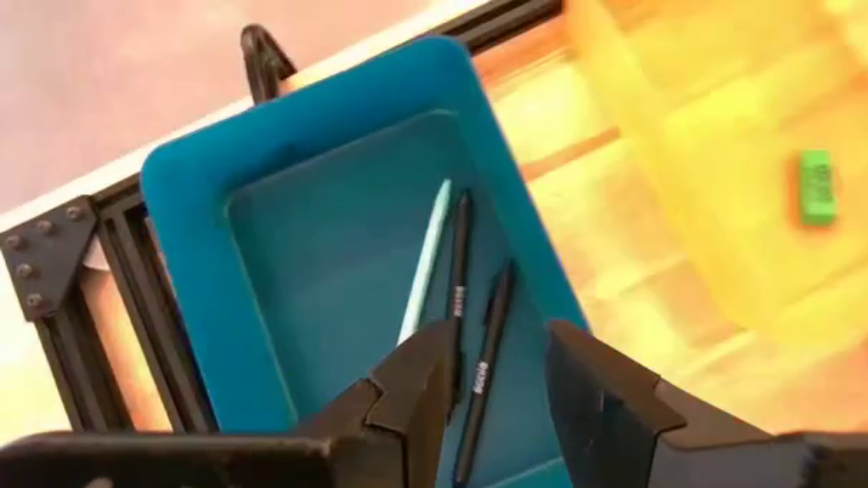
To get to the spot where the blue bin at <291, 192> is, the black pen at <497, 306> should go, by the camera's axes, 5.3 inches left, 2.9 inches up and 0.7 inches forward.
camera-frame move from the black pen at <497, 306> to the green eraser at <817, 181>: 7.9 inches right, 3.1 inches up and 0.0 inches back
